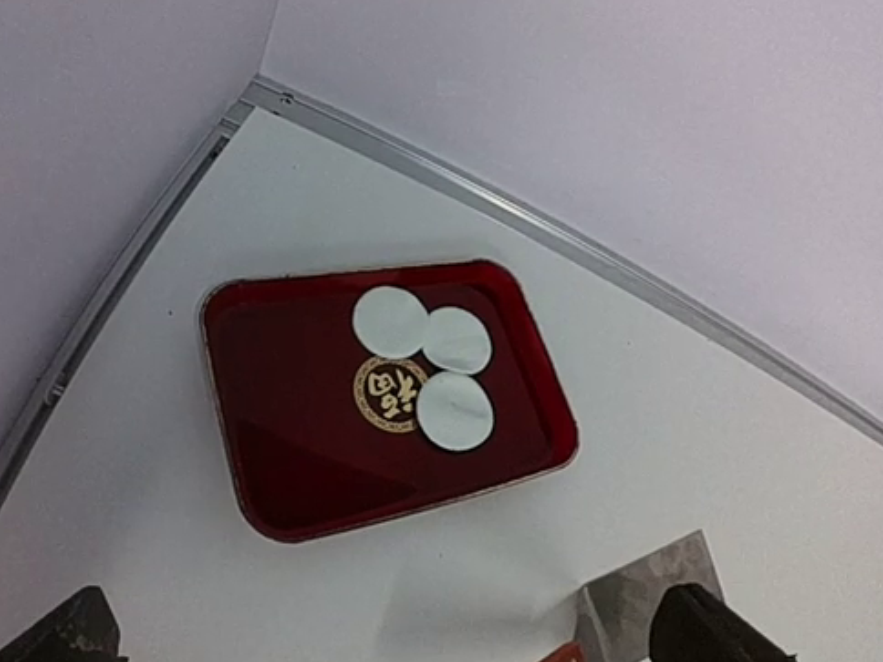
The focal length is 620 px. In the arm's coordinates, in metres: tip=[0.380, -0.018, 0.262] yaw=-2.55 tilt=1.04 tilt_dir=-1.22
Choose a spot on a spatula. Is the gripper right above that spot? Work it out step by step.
Spatula: at (613, 639)
Where the gripper would land: (218, 639)
Gap right in the picture ≈ 0.265 m
Gap up in the picture ≈ -0.002 m
Picture right, in the arm's axes = (cos(yaw), sin(yaw)) = (cos(-2.55), sin(-2.55)) = (-0.830, -0.558)
Picture up, in the arm's axes = (-sin(yaw), cos(yaw)) = (0.558, -0.830)
Move = gap right × picture right + gap up × picture up = 0.265 × (-0.830, -0.558) + (-0.002) × (0.558, -0.830) = (-0.221, -0.146) m
New position = tip + move = (0.380, -0.018) + (-0.221, -0.146) = (0.159, -0.164) m
Distance to move = √((-0.221)² + (-0.146)²) = 0.265 m
Lined up (within 0.02 m)? 0.265 ≥ 0.02, so no
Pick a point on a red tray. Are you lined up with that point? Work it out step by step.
Red tray: at (290, 444)
Where the gripper would land: (218, 639)
Gap right in the picture ≈ 0.034 m
Gap up in the picture ≈ 0.121 m
Picture right, in the arm's axes = (cos(yaw), sin(yaw)) = (cos(-2.55), sin(-2.55)) = (-0.830, -0.558)
Picture up, in the arm's axes = (-sin(yaw), cos(yaw)) = (0.558, -0.830)
Move = gap right × picture right + gap up × picture up = 0.034 × (-0.830, -0.558) + 0.121 × (0.558, -0.830) = (0.039, -0.119) m
New position = tip + move = (0.380, -0.018) + (0.039, -0.119) = (0.419, -0.137) m
Distance to move = √(0.039² + (-0.119)²) = 0.125 m
Lined up (within 0.02 m)? 0.125 ≥ 0.02, so no
